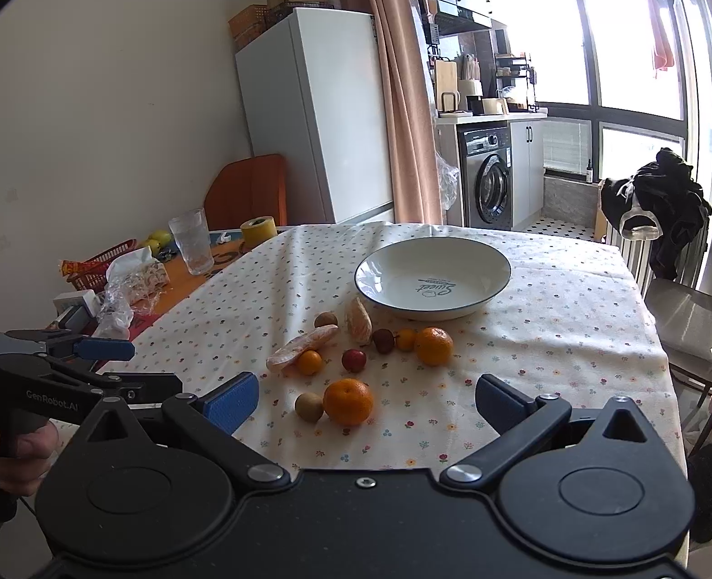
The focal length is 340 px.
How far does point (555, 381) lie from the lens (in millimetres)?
277

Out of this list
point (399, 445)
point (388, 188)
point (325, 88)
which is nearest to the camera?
point (399, 445)

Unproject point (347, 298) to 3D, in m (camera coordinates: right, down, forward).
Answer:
(-0.012, 0.013, 0.470)

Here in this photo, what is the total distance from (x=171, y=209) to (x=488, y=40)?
2.787m

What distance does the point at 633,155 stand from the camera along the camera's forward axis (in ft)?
6.002

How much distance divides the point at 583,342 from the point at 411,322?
205 mm

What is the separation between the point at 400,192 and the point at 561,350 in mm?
1200

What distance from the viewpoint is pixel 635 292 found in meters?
0.357

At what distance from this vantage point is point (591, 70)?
1715 mm

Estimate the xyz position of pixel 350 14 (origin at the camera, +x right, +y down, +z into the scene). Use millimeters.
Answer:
(-31, -1073, 999)

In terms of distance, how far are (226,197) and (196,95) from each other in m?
0.517

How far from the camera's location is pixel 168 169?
4.108 ft

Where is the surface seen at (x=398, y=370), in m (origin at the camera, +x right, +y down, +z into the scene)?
(0.043, 0.083, 0.335)

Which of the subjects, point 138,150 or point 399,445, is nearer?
point 399,445

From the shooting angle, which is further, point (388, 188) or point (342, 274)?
point (388, 188)

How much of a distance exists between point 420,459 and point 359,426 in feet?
0.210

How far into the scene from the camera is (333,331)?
1.223 ft

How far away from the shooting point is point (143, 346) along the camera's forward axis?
0.445 metres

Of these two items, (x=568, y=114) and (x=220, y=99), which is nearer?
(x=220, y=99)

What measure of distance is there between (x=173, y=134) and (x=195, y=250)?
950mm

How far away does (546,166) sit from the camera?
245.9 cm

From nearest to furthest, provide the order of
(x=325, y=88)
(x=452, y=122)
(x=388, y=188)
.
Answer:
(x=325, y=88), (x=388, y=188), (x=452, y=122)

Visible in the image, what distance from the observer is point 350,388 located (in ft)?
0.908
